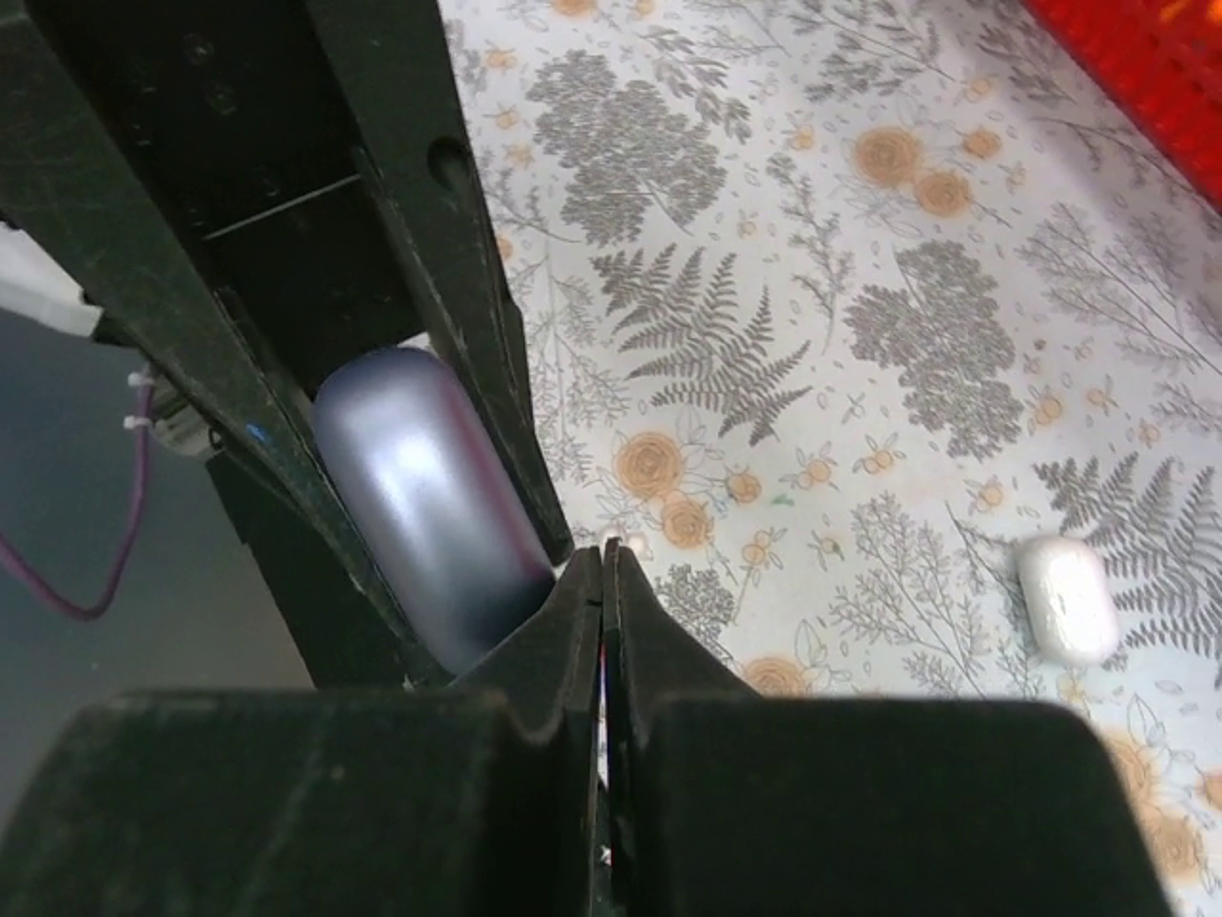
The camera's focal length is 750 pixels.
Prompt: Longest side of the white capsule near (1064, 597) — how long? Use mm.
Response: Approx. 65 mm

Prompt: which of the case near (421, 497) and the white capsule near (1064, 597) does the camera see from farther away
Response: The white capsule

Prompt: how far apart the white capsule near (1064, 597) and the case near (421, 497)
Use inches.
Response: Approx. 14.6 in

